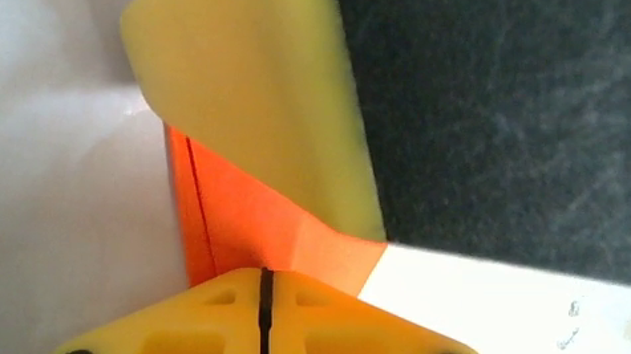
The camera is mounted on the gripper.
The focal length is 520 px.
measured fingertip distance to the orange sheet located at (245, 211) (centimeters) ... 1.7
